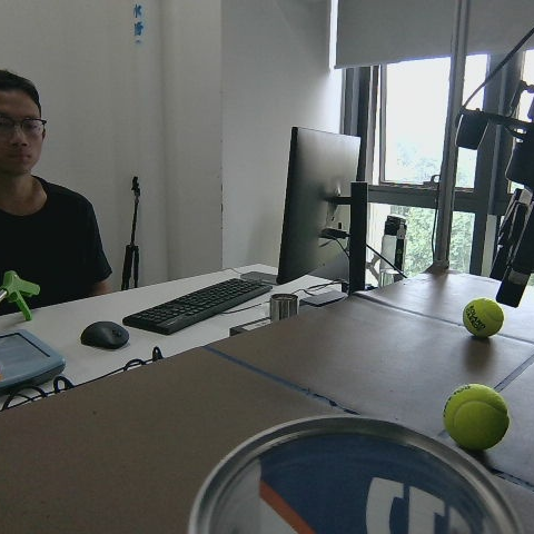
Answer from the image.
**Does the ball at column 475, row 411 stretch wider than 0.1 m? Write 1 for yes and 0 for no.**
0

